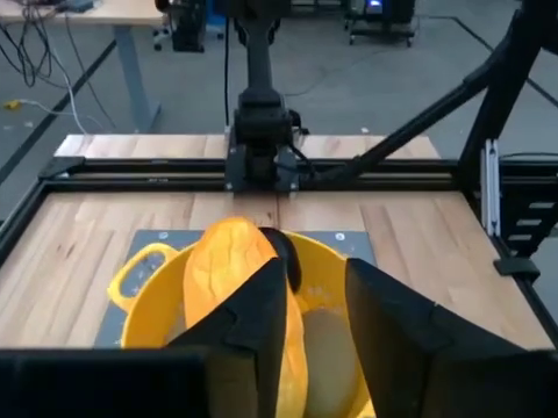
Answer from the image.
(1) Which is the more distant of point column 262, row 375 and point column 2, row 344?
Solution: point column 2, row 344
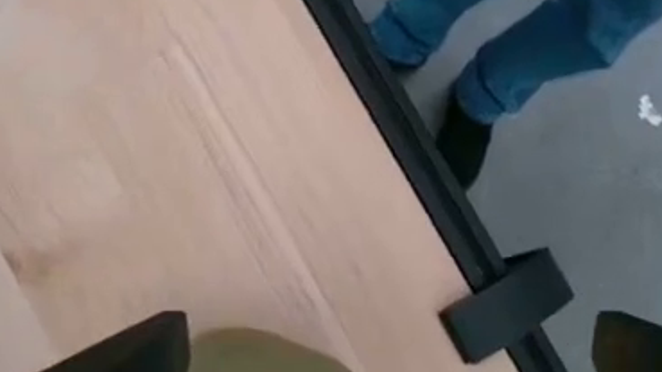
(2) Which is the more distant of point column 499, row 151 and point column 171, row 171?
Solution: point column 499, row 151
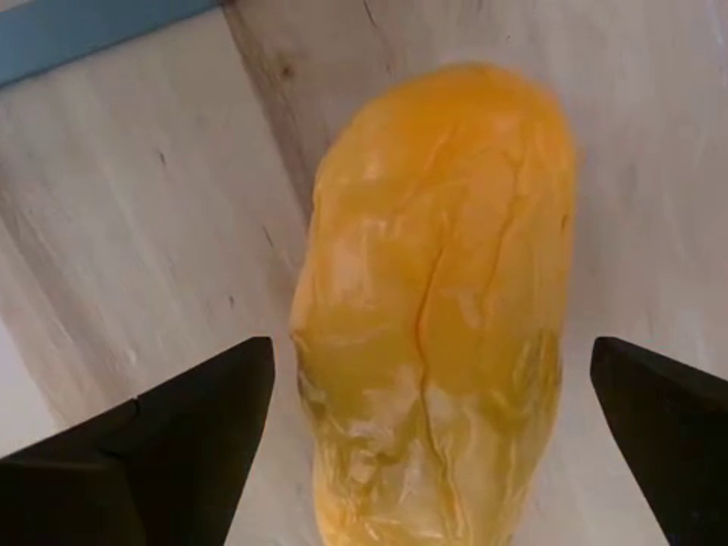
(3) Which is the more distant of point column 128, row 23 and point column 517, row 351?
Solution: point column 128, row 23
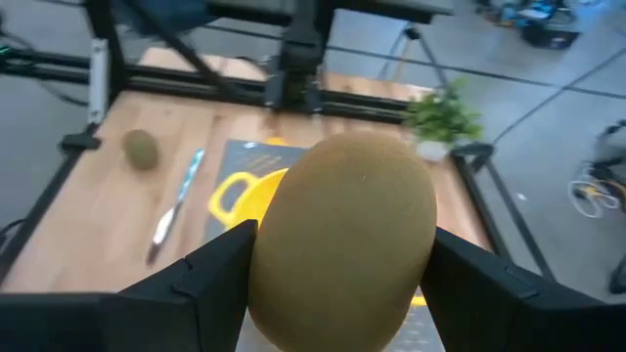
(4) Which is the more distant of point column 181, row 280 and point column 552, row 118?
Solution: point column 552, row 118
